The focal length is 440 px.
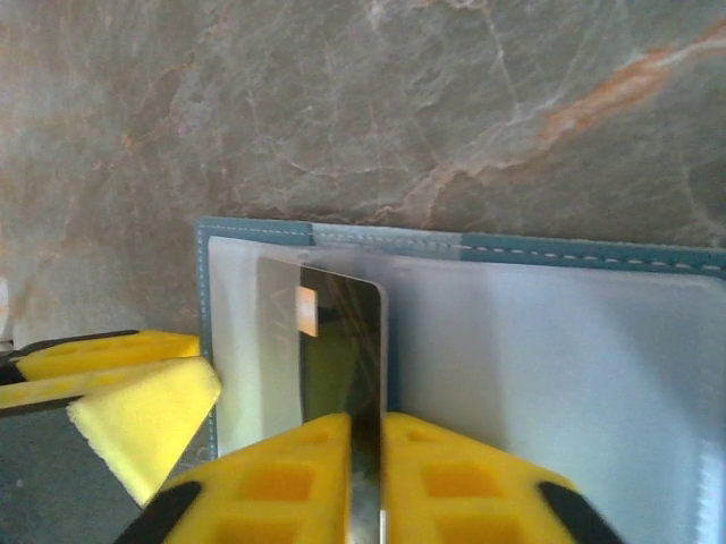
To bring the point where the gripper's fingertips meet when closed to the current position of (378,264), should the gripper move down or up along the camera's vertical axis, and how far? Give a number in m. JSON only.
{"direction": "up", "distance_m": 0.036}

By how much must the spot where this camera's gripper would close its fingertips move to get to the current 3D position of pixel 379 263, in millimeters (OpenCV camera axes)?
(2, -36, 5)

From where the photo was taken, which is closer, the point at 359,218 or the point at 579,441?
the point at 579,441

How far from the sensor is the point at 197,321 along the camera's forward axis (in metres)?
0.17

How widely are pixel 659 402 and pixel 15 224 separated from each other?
47.5cm

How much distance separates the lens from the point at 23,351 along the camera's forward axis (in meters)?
0.16

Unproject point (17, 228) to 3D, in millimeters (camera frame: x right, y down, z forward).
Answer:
(-300, -34, 376)

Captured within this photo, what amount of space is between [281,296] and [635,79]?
0.09 metres

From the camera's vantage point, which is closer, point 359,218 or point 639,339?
point 639,339

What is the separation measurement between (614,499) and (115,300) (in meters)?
0.24

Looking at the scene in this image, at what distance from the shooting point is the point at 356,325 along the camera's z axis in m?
0.10

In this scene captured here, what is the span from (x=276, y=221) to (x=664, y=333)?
95mm

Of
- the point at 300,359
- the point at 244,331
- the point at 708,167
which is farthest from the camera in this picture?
the point at 244,331

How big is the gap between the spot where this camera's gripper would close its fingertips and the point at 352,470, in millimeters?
12

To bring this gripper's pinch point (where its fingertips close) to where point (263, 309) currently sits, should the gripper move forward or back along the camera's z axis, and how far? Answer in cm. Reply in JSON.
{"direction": "forward", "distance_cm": 3.2}

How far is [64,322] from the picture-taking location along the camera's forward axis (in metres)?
0.31

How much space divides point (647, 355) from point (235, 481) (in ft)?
0.21

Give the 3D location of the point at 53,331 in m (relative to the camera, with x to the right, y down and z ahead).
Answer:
(-0.236, 0.048, 0.330)

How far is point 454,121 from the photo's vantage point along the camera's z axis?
88 mm

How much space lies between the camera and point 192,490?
6.2 cm

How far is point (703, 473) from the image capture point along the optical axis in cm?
6.2

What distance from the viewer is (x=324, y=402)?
0.349ft

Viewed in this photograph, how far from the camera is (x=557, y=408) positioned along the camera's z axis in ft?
0.25

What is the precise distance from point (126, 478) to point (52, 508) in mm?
18

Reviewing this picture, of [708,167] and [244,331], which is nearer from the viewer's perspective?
[708,167]

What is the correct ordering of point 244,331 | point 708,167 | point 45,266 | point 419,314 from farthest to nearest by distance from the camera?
1. point 45,266
2. point 244,331
3. point 419,314
4. point 708,167

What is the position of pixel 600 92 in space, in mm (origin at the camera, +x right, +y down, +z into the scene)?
(37, -28, 70)
